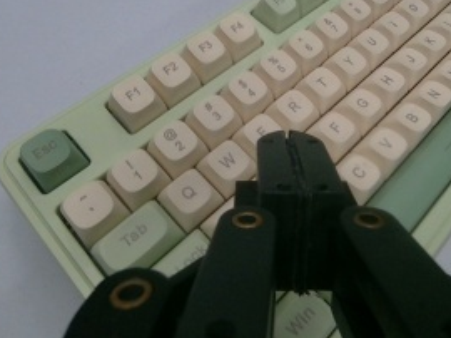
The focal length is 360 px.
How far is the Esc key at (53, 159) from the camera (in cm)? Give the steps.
Actual size ≈ 1.9 cm
Edge pixels: (36, 136), (68, 179)
Size in pixels = √((68 − 36)² + (179 − 136)²) = 54 px
Depth = focal length × actual size ÷ size in pixels = 360 × 1.9 ÷ 54 = 12.7 cm
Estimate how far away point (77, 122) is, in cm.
14.6
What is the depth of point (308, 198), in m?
0.073
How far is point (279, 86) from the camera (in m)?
0.157
